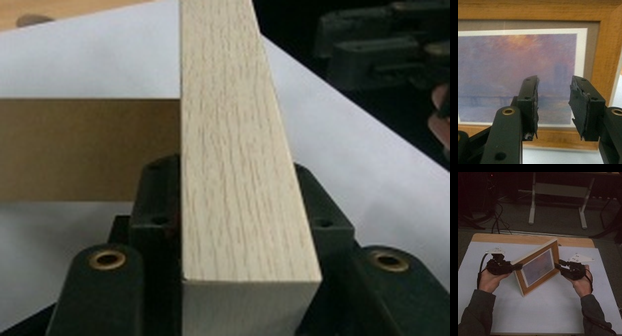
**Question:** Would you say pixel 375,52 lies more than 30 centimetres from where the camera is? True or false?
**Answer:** false

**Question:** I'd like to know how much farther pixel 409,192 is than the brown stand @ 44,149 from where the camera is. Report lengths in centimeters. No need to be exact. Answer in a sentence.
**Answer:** The depth of pixel 409,192 minus the depth of the brown stand @ 44,149 comes out to 24 centimetres.

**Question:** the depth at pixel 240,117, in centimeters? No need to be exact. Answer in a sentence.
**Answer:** The depth of pixel 240,117 is 9 centimetres.

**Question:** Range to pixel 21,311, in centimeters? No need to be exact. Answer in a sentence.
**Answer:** From the viewpoint of this photo, pixel 21,311 is 22 centimetres away.

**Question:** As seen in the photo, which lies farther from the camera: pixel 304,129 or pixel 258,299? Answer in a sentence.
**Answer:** Looking at pixel 304,129 and pixel 258,299, the one further back is pixel 304,129.

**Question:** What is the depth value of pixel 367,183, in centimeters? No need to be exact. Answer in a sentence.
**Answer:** The estimated depth of pixel 367,183 from the camera is 45 centimetres.

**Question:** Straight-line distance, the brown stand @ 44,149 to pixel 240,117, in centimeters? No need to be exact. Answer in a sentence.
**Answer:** The straight-line distance between the brown stand @ 44,149 and pixel 240,117 is 18 centimetres.

